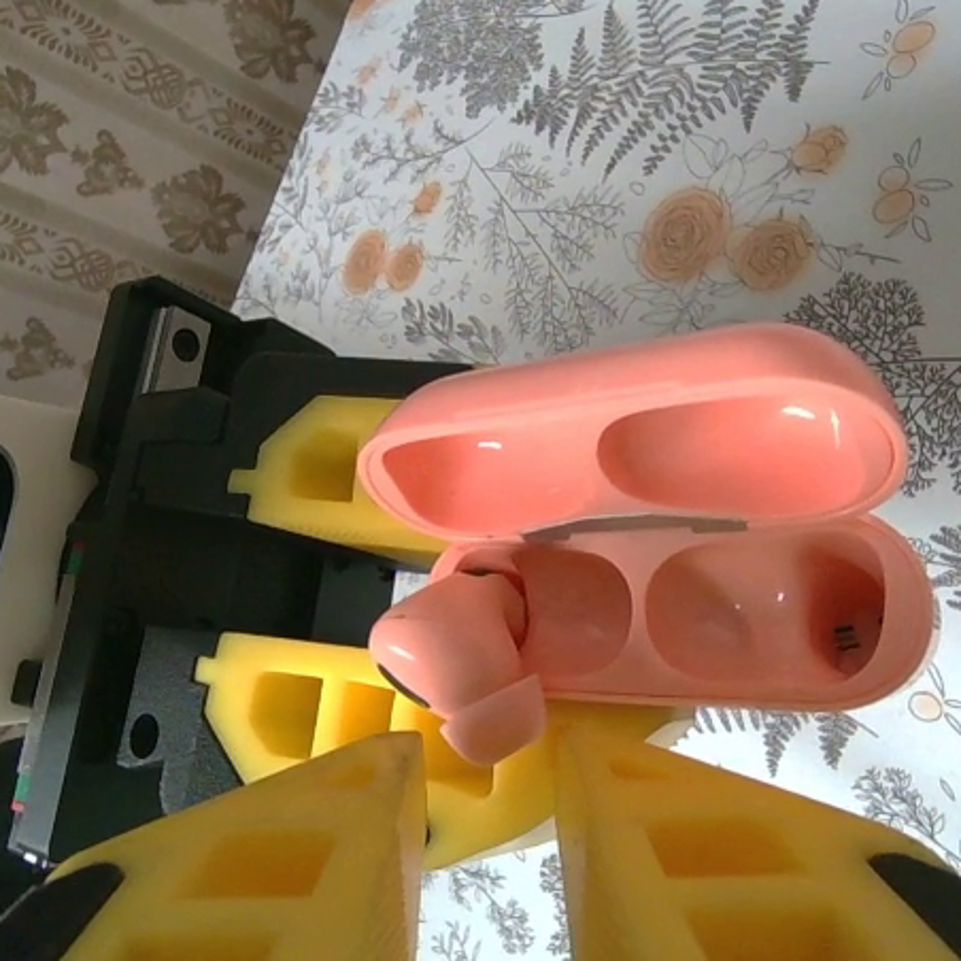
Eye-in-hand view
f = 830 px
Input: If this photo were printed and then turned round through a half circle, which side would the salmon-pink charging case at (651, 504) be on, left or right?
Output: left
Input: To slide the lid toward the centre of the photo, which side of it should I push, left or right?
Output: right
